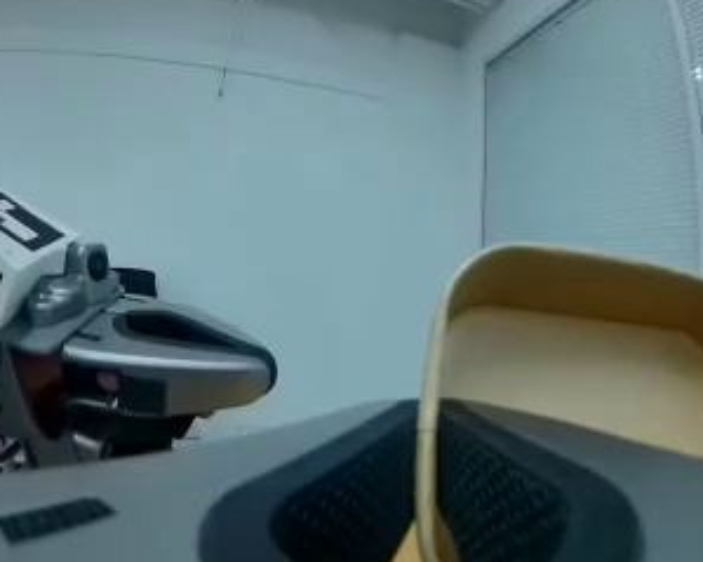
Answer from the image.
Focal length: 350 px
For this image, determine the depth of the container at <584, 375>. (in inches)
5.1

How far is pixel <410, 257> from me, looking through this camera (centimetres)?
179.1

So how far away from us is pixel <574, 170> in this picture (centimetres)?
108.1

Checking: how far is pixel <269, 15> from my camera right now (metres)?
1.566

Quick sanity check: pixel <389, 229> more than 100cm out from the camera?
yes

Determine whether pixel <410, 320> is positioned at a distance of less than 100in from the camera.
yes

